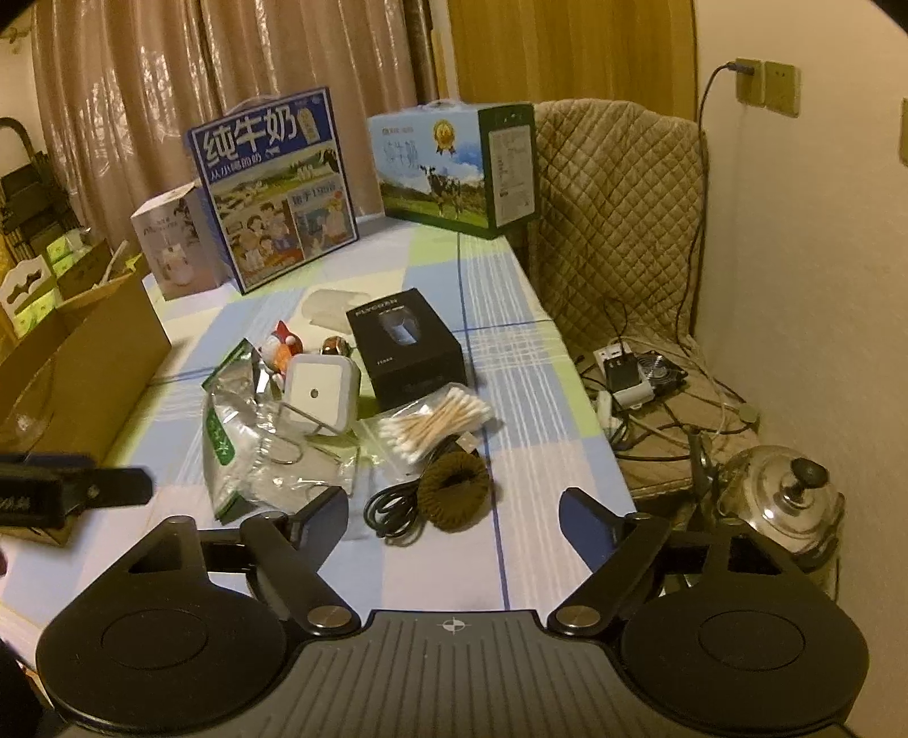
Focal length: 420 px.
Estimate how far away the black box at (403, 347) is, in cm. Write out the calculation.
True size ≈ 7.9 cm
Edges: (363, 361), (450, 332)
Size in pixels = √((450 − 363)² + (361 − 332)²) = 92 px
Distance = focal length × true size ÷ size in pixels = 420 × 7.9 ÷ 92 = 36.1 cm
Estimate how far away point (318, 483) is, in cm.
27.2
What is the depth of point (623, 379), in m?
0.719
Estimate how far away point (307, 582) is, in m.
0.065
